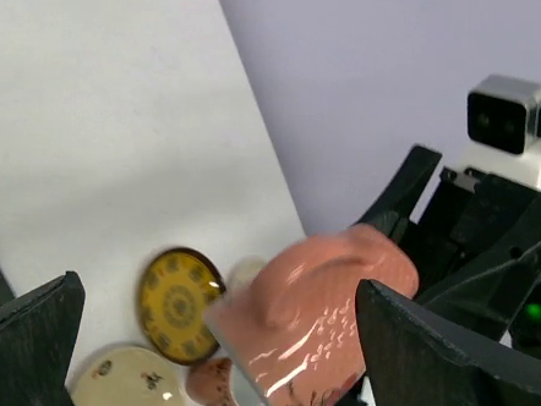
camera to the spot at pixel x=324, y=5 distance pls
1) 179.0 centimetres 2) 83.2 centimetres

2

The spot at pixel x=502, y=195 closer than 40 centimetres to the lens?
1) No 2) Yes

2

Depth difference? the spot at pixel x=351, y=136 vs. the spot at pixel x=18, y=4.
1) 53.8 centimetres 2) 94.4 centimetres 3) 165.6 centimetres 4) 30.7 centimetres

4

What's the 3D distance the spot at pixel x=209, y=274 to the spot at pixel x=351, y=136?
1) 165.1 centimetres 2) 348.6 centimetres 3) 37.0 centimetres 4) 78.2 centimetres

3

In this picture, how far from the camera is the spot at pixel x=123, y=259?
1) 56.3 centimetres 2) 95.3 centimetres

1

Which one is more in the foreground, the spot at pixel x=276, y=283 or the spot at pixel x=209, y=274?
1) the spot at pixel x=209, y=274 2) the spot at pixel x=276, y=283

2

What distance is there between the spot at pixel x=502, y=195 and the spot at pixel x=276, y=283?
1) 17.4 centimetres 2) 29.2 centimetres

1

